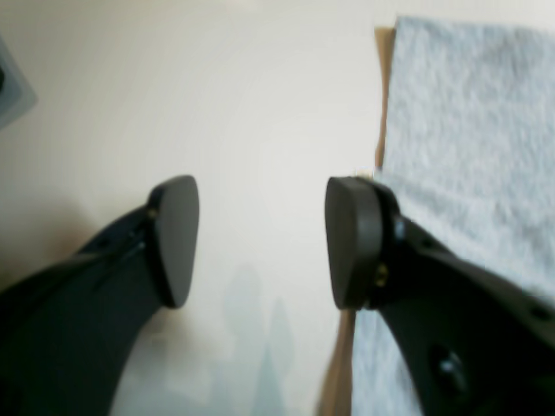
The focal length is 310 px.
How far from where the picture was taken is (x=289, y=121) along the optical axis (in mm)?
251

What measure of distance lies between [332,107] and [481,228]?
0.14 meters

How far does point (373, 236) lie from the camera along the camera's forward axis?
0.08 meters

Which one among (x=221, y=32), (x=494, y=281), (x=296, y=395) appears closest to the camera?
(x=494, y=281)

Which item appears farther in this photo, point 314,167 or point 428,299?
point 314,167

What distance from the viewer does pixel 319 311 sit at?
0.696 feet

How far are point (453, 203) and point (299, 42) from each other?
0.583ft

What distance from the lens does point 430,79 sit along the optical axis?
0.24 meters

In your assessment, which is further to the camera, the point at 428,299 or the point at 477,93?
the point at 477,93

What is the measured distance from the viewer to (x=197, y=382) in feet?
0.70

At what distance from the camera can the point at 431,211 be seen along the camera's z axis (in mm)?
213

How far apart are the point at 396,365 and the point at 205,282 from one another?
139 millimetres

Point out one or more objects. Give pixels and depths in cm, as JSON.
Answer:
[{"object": "table", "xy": [251, 115], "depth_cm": 25.8}]

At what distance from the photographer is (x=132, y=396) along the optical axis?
0.22m

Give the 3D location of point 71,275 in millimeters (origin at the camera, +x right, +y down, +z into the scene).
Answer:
(-42, 14, 63)

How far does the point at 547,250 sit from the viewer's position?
0.653 ft

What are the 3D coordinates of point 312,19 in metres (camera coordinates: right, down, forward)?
(0.030, -0.162, 0.271)

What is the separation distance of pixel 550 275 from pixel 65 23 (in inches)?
18.69
